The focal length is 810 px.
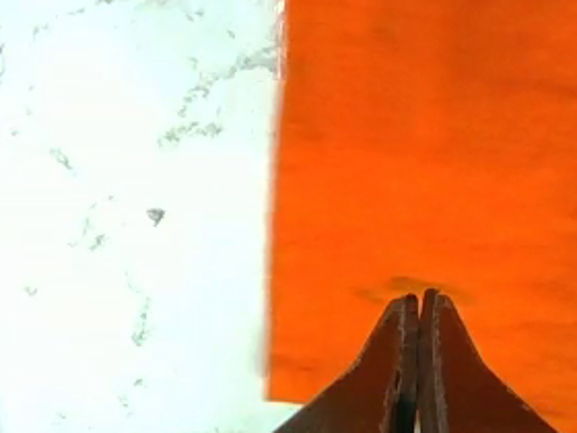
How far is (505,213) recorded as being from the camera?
18.4 cm

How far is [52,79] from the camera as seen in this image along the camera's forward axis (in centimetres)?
19.2

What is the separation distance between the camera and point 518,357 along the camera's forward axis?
21.1 cm

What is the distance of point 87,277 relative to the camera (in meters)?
0.229

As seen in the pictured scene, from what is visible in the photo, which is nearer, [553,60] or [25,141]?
[553,60]

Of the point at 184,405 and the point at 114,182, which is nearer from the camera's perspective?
the point at 114,182

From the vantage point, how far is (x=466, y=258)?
0.641 feet

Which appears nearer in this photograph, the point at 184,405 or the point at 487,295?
the point at 487,295

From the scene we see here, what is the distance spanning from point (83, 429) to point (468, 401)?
206mm

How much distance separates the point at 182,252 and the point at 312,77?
6.5cm

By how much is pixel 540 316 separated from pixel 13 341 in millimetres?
153

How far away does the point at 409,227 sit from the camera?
19.4 centimetres

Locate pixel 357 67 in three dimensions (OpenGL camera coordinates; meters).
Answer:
(0.015, 0.032, -0.171)

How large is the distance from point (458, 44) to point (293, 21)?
0.034 meters

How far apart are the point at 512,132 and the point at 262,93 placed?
5.5 centimetres

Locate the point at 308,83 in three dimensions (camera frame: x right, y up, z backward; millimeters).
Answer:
(5, 29, -176)

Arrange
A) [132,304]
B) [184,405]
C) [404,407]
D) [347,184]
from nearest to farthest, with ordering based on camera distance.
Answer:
1. [404,407]
2. [347,184]
3. [132,304]
4. [184,405]

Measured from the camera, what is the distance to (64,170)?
0.679 ft

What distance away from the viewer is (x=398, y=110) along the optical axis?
17.5 centimetres

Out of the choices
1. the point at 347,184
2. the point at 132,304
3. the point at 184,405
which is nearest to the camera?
the point at 347,184

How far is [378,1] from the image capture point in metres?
0.161

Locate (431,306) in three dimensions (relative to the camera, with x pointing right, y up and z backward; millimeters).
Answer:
(24, -15, -135)

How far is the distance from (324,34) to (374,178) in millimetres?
37
